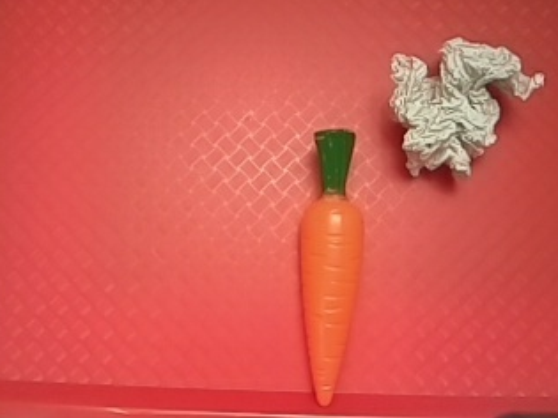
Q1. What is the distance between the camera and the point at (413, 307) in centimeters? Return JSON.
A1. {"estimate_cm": 29.2}

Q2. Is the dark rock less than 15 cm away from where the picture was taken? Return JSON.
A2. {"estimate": null}

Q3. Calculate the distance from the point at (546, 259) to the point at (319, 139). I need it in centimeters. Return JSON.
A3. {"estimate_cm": 13.0}

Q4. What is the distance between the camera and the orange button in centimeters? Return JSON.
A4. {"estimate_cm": null}

